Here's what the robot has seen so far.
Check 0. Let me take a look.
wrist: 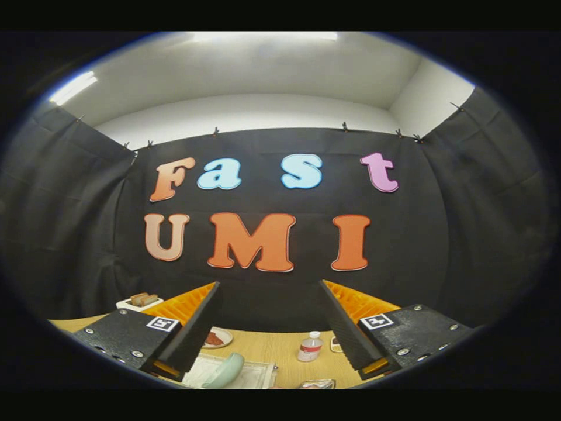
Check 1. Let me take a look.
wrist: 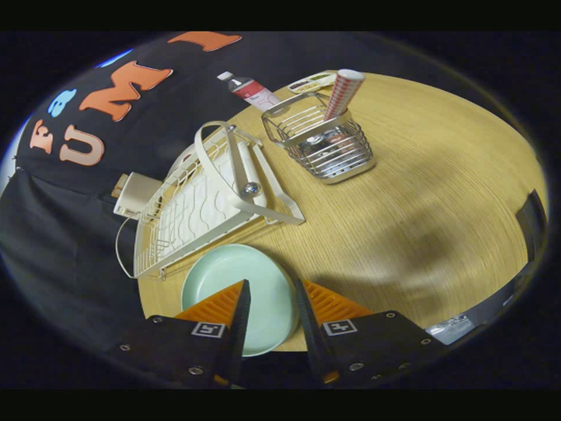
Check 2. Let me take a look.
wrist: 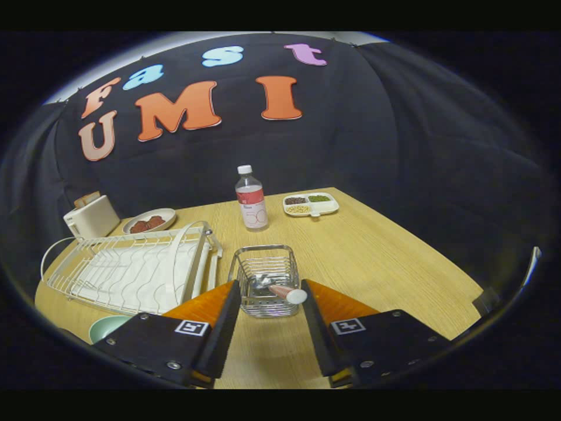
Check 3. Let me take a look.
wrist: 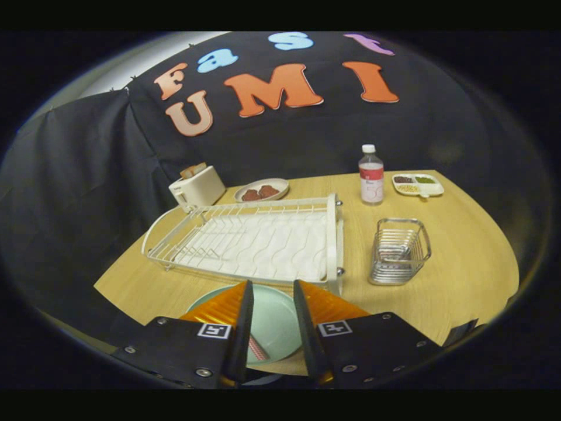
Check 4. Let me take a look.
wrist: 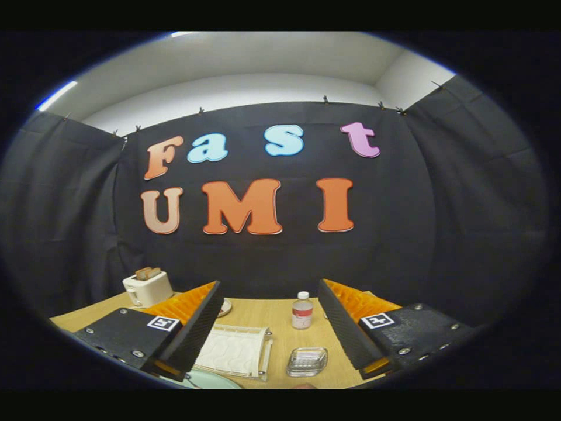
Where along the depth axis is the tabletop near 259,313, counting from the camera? About 61.4 centimetres from the camera.
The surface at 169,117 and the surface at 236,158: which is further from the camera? My answer is the surface at 169,117.
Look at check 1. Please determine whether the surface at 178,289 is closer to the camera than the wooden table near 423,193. no
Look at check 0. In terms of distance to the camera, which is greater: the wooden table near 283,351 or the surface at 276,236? I think the surface at 276,236.
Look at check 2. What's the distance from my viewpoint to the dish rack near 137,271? Estimated at 29.3 centimetres.
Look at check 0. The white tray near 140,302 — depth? Maybe 58.1 centimetres.
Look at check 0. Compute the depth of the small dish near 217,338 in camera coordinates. I'd say 54.7 centimetres.
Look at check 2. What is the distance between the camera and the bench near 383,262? Roughly 29.5 centimetres from the viewpoint.
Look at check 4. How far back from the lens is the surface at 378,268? The camera is 80.8 centimetres from the surface at 378,268.
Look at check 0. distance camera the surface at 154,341 Roughly 4.5 centimetres from the viewpoint.
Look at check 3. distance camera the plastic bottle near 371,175 Around 39.6 centimetres.
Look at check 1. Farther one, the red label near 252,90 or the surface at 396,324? The red label near 252,90.
